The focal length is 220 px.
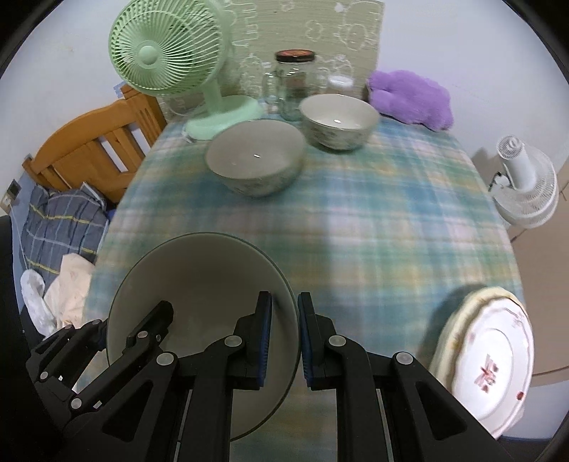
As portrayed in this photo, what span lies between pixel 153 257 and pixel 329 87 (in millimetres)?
439

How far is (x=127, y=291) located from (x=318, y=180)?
0.268m

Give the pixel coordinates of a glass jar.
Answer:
(294,81)

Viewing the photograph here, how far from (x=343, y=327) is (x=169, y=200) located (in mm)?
297

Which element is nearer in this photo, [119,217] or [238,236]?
[238,236]

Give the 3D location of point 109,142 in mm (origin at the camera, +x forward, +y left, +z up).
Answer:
(490, 565, 328)

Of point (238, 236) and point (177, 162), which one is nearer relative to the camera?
point (238, 236)

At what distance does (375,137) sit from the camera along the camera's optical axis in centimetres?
35.1

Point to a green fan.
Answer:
(166,54)

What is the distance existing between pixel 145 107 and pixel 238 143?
38.7 cm

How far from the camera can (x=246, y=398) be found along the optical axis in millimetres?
105

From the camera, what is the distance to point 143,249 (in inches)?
10.32

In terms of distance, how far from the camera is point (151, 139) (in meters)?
0.498

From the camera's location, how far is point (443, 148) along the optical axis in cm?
34.1

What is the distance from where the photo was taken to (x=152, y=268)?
0.129 m

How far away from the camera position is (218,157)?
0.255 meters

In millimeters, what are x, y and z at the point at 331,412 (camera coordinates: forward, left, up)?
(163, -48, -166)

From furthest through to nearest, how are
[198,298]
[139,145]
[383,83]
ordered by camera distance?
[139,145], [383,83], [198,298]

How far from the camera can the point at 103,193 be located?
2.292 ft
